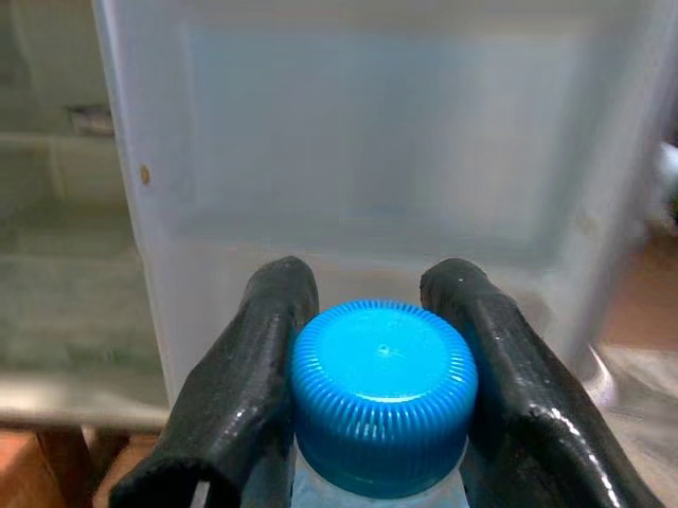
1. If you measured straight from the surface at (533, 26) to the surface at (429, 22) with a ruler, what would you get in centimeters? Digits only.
7.0
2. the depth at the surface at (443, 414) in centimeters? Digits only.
6.1
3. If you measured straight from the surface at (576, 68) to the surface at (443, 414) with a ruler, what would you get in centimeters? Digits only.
31.4
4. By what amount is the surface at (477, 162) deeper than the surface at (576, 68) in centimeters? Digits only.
4.5
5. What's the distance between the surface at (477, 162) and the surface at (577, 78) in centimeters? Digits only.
8.7
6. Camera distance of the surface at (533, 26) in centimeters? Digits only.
29.0
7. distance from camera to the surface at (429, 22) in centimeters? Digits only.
29.5
